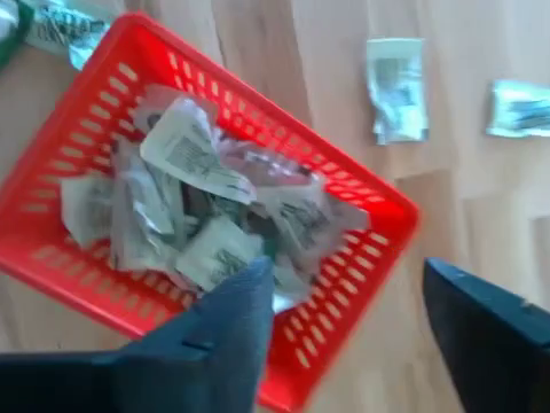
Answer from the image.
lateral correction for the red basket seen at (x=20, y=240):
Left
the red basket depth along approach from fingertips:
2in
